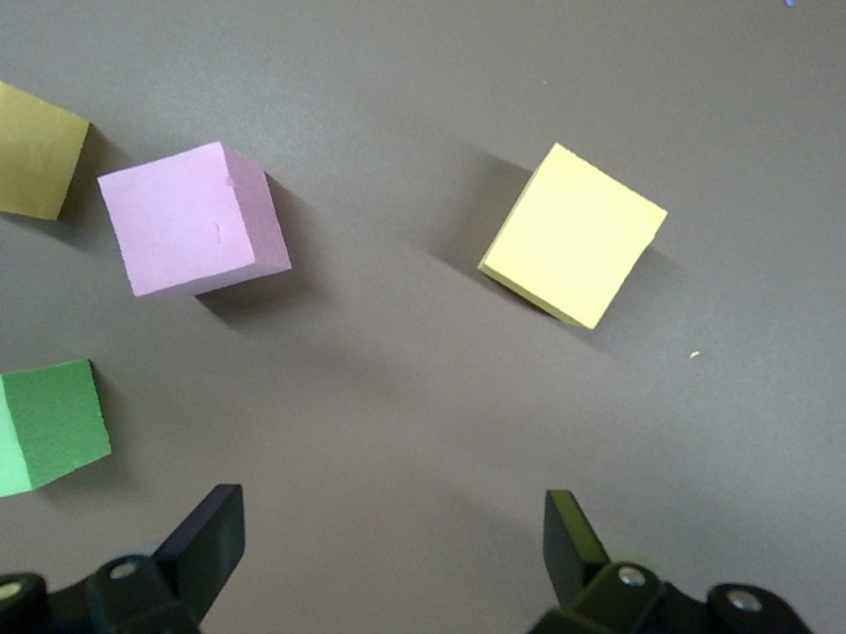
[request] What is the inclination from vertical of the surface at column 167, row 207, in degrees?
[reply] 89 degrees
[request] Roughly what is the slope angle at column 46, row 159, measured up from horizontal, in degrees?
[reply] 89 degrees
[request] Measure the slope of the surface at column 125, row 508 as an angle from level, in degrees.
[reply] 0 degrees
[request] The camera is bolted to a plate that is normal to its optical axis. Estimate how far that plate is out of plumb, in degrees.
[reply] 85 degrees
